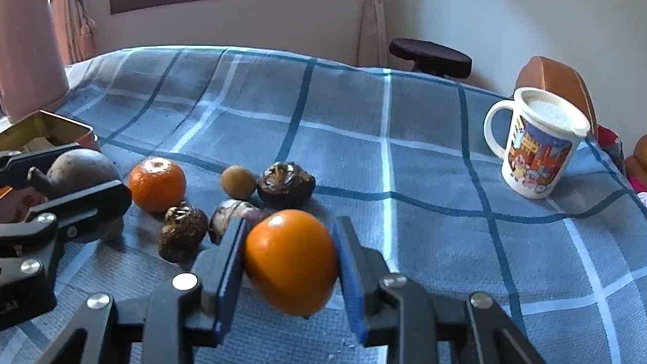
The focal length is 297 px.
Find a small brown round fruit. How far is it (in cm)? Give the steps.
Position in the image: (237, 183)
Endpoints: (222, 171), (253, 193)
Size in the image = √((253 − 222)² + (193 − 171)²) = 38 px
Real size ≈ 3.0 cm
Depth = focal length × real size / size in the image = 297 × 3.0 / 38 = 23.4 cm
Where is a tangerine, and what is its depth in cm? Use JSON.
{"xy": [157, 184], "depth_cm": 20.5}
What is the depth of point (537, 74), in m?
0.937
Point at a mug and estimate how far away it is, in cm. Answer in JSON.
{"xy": [537, 150], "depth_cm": 21.5}
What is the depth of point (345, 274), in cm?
8.9
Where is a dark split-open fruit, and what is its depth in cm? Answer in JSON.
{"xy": [286, 184], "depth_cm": 22.2}
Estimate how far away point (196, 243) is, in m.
0.169
